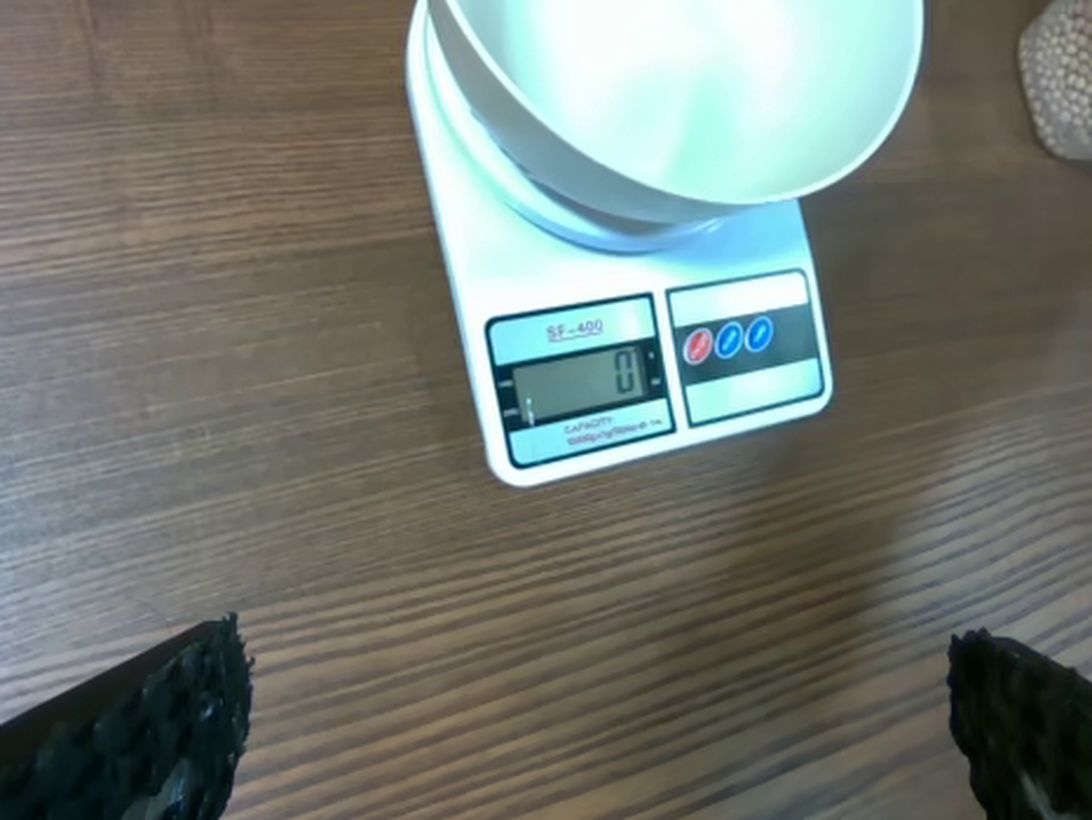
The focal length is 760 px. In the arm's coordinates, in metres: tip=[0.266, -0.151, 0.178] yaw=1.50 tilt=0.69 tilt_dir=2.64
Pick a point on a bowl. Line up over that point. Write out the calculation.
Bowl: at (664, 83)
Spot straight below the gripper: (437, 574)
Error right in the image ≈ 0.071 m
Error up in the image ≈ 0.184 m
Image right, in the arm's axes = (cos(yaw), sin(yaw)) = (cos(1.50), sin(1.50)) = (0.071, 0.997)
Image up, in the arm's axes = (-sin(yaw), cos(yaw)) = (-0.997, 0.071)
Move = error right × image right + error up × image up = 0.071 × (0.071, 0.997) + 0.184 × (-0.997, 0.071) = (-0.178, 0.084) m
Target = tip + move = (0.266, -0.151) + (-0.178, 0.084) = (0.088, -0.067) m
Length of the move = √((-0.178)² + 0.084²) = 0.197 m
Already lined up (within 0.02 m)? 0.197 ≥ 0.02, so no
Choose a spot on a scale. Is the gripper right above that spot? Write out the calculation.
Scale: at (652, 361)
Spot straight below the gripper: (437, 574)
Error right in the image ≈ 0.075 m
Error up in the image ≈ 0.082 m
Image right, in the arm's axes = (cos(yaw), sin(yaw)) = (cos(1.50), sin(1.50)) = (0.071, 0.997)
Image up, in the arm's axes = (-sin(yaw), cos(yaw)) = (-0.997, 0.071)
Move = error right × image right + error up × image up = 0.075 × (0.071, 0.997) + 0.082 × (-0.997, 0.071) = (-0.076, 0.081) m
Target = tip + move = (0.266, -0.151) + (-0.076, 0.081) = (0.190, -0.070) m
Length of the move = √((-0.076)² + 0.081²) = 0.111 m
Lined up (within 0.02 m)? 0.111 ≥ 0.02, so no
